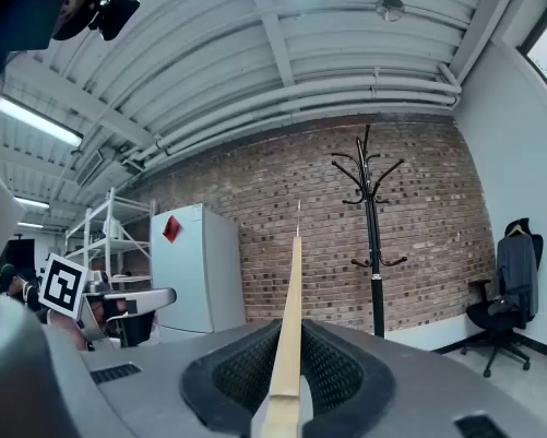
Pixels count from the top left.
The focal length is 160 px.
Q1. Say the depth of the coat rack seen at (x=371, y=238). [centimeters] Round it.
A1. around 68 centimeters

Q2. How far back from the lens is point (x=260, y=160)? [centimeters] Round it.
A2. around 170 centimeters

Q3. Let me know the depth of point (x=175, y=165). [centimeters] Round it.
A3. around 207 centimeters

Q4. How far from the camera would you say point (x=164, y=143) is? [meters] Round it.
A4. around 1.67 meters

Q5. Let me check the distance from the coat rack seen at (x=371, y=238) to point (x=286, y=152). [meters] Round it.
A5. around 1.27 meters

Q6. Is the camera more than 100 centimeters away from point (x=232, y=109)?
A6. yes

